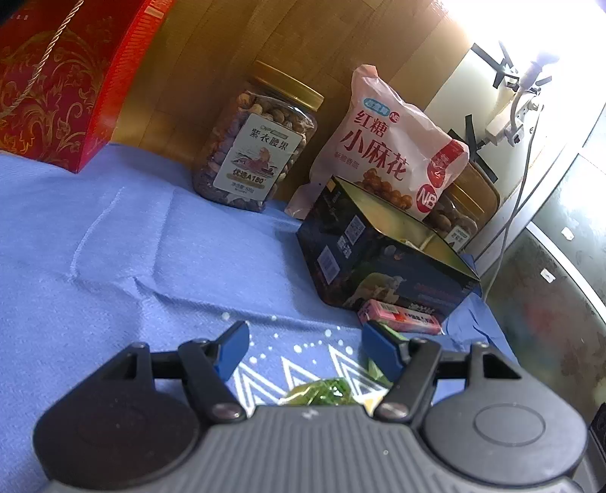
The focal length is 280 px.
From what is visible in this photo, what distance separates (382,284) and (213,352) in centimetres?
19.1

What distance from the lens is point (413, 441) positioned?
4.9 cm

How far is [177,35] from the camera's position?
22.2cm

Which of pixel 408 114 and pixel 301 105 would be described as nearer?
pixel 301 105

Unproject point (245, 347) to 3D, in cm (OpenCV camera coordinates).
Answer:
(-3.0, 4.1, 12.7)

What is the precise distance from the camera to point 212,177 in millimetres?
272

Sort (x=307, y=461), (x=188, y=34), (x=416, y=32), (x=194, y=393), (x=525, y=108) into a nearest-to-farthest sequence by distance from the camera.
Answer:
(x=307, y=461) → (x=194, y=393) → (x=188, y=34) → (x=416, y=32) → (x=525, y=108)

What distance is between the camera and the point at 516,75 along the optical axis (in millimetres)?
344

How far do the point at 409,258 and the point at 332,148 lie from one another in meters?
0.186

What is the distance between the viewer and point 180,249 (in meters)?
0.192

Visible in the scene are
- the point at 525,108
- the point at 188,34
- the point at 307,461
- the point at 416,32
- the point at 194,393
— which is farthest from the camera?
the point at 525,108

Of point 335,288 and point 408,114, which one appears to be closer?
point 335,288

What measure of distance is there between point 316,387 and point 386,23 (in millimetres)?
421

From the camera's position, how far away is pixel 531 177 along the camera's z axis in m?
0.551

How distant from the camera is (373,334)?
0.420 feet

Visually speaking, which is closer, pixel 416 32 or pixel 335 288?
pixel 335 288

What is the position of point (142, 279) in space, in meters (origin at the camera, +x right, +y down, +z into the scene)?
(-0.102, 0.011, 0.150)

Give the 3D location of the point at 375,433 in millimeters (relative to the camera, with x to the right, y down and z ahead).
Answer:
(14, 37, 52)

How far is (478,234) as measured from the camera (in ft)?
2.165

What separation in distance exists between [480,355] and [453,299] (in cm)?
26.1

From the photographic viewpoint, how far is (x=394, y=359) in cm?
10.3

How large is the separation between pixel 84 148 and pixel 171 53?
0.530 ft

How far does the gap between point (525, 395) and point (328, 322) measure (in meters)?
0.185
